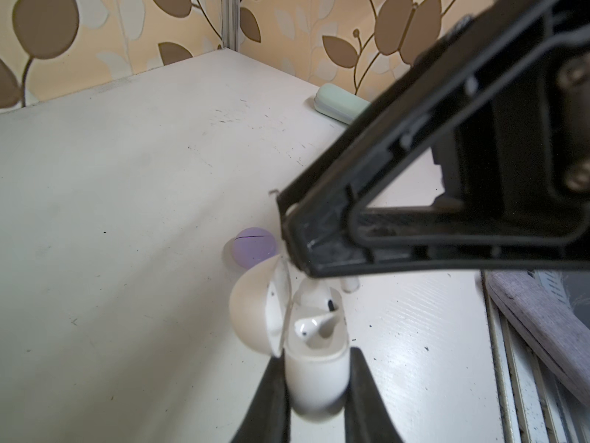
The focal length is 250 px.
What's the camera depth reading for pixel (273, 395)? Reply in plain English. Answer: It's roughly 7.1 cm from the lens.
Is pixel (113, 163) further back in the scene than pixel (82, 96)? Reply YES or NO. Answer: NO
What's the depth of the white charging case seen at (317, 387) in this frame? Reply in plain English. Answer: The white charging case seen at (317, 387) sits about 6.9 cm away.
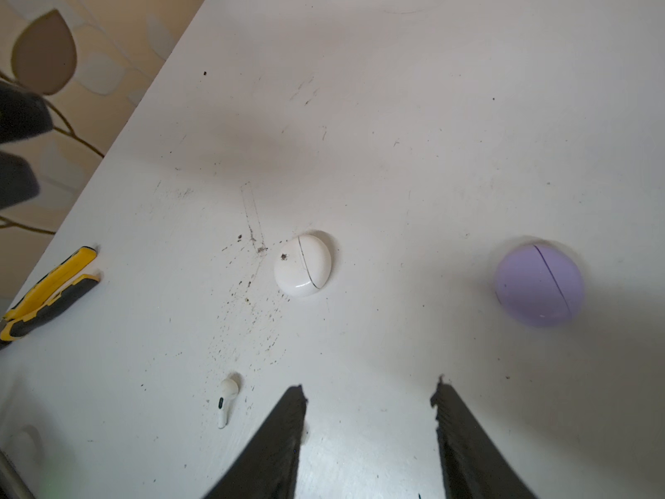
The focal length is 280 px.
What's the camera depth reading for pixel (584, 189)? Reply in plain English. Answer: It's roughly 18.0 cm from the lens.
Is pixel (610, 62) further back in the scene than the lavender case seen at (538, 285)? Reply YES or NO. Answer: YES
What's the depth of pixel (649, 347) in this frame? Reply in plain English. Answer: Pixel (649, 347) sits about 14.2 cm away.
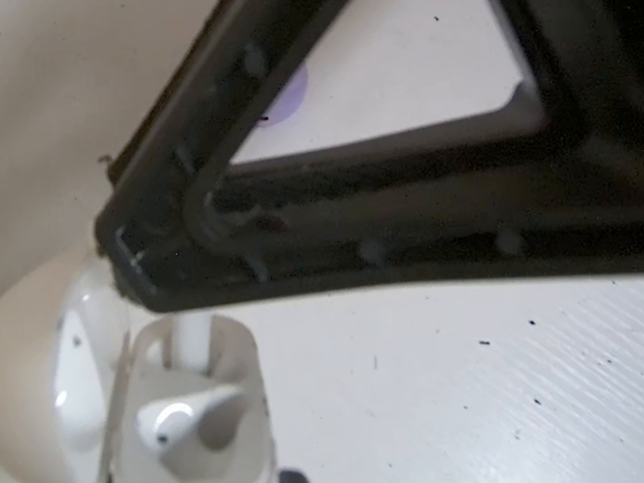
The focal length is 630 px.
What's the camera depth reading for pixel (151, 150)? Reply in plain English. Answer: It's roughly 7.2 cm from the lens.
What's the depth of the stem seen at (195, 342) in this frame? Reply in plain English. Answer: The stem seen at (195, 342) sits about 9.3 cm away.
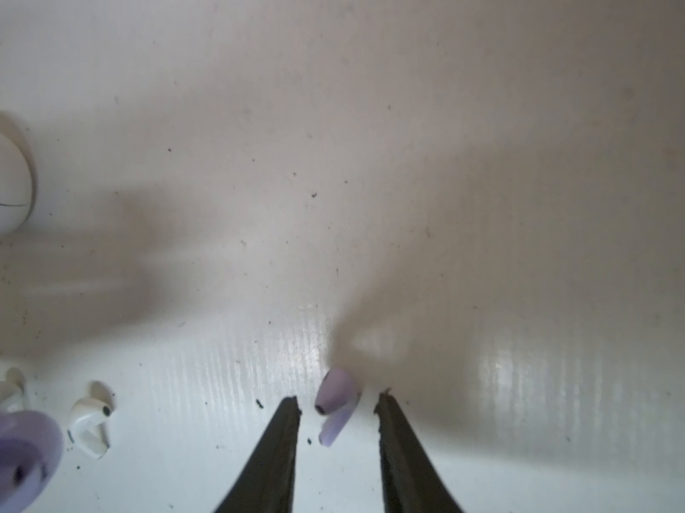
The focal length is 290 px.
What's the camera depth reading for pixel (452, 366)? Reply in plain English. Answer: It's roughly 10.5 cm from the lens.
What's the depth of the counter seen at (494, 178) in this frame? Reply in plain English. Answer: The counter seen at (494, 178) sits about 9.2 cm away.
